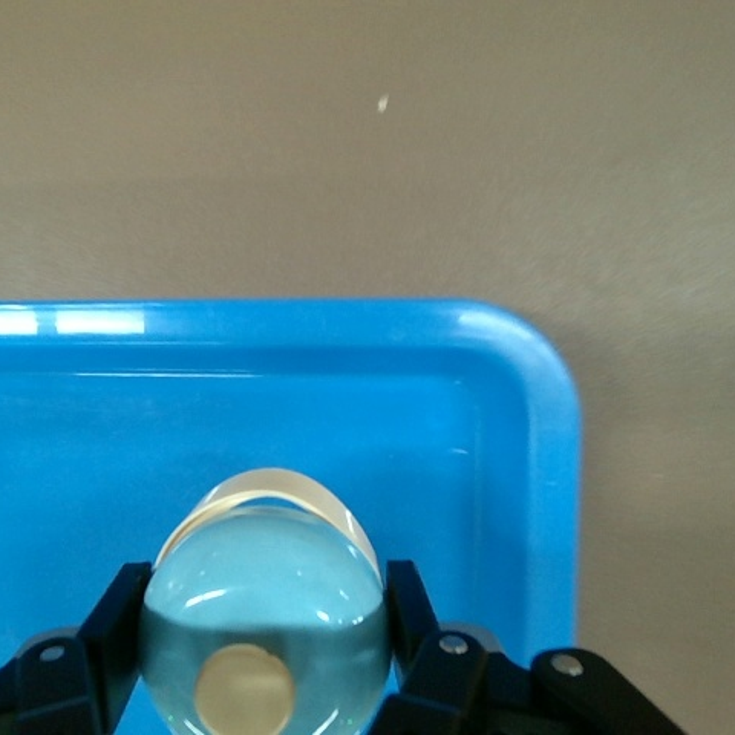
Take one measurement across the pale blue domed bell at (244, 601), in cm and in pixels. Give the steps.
Real span ≈ 5.3 cm
Edges: (144, 601), (385, 601)
Span in pixels = 385 - 144 = 241 px
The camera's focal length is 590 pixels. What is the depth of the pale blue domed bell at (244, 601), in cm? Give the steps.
Distance from the camera = focal length * real span / span in pixels = 590 * 5.3 / 241 = 13.0 cm
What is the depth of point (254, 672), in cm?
11.5
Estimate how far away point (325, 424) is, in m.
0.204
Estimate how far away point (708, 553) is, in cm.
19.5
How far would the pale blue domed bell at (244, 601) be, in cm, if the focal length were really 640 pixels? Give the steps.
Distance from the camera = focal length * real span / span in pixels = 640 * 5.3 / 241 = 14.1 cm
